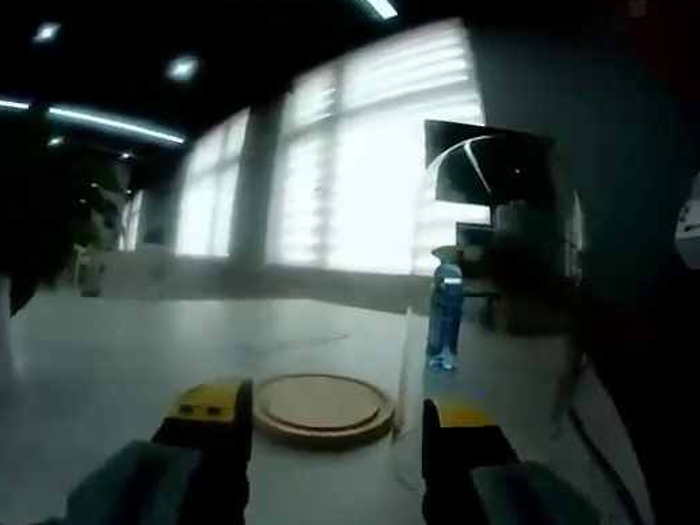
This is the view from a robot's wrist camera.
How far would I have to move to get from the surface at (151, 390) to the surface at (273, 232) in a straight line?
My estimate is 2.21 m.
How distant is the surface at (324, 243) from the surface at (362, 271)?
Just about 0.39 m.
Between the surface at (362, 271) and the surface at (377, 339), what's closest to the camera?
The surface at (377, 339).
Can you tell how far the surface at (273, 232) is from the camera?
Around 2.40 m.
Measure how much further back the surface at (289, 343) is relative to the surface at (151, 390).
Just about 0.33 m.
